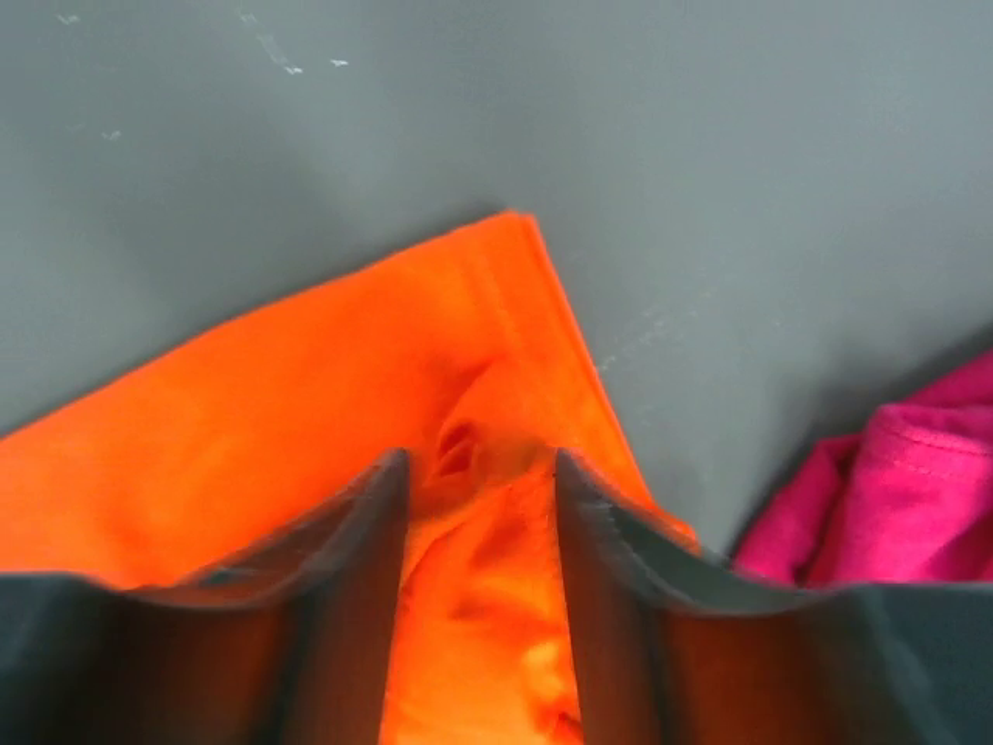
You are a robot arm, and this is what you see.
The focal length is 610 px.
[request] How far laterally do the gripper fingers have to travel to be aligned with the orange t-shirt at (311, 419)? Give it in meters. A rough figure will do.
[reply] left: 0.05 m
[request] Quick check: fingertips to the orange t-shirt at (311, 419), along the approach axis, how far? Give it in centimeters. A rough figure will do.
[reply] 2 cm
